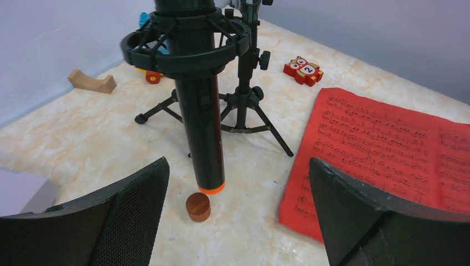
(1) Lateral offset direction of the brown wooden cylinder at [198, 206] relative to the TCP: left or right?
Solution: left
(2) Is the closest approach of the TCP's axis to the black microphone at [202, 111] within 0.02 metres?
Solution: no
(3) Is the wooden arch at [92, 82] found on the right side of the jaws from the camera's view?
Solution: no
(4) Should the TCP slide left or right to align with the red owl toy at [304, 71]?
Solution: right
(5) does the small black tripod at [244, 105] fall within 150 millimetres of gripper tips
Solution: no
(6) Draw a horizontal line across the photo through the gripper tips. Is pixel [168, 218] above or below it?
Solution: below
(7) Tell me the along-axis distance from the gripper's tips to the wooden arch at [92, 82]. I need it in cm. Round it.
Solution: ~28 centimetres
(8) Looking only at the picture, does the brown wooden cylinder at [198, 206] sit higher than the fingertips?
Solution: no
